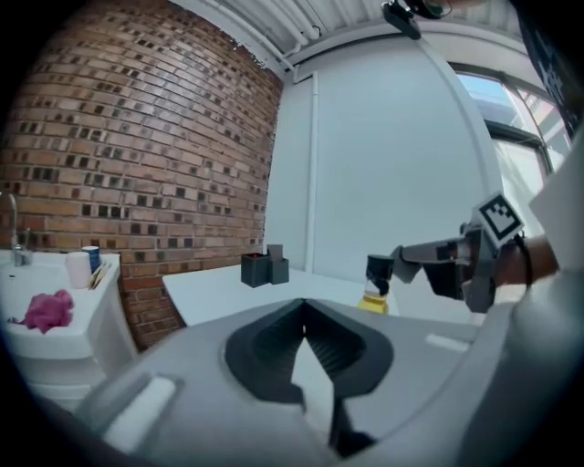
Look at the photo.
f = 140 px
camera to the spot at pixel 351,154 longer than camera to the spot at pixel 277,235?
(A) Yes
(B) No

(B) No

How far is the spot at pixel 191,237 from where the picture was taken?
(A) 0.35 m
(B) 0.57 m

(B) 0.57 m

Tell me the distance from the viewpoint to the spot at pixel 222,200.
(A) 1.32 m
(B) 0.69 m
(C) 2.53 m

(B) 0.69 m

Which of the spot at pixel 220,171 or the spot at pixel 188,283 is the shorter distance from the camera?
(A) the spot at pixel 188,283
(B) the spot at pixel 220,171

(A) the spot at pixel 188,283

